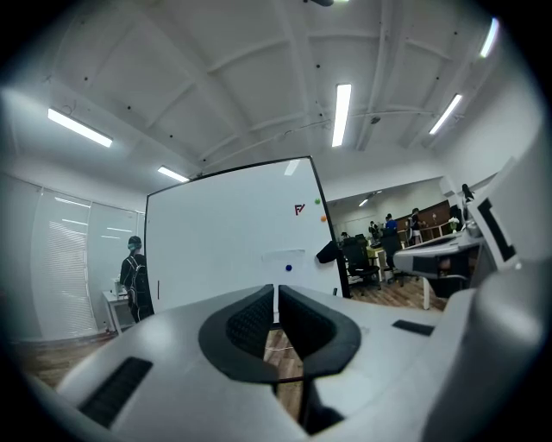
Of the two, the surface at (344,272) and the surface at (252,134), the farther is the surface at (252,134).
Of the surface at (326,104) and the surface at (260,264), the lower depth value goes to the surface at (260,264).
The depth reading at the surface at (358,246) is 3.03 metres.
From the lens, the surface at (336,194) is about 3.55 metres away.
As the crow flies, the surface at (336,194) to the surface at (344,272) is 3.42 metres.
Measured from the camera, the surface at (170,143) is 2.31 metres away.
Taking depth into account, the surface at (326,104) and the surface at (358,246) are 3.43 metres apart.
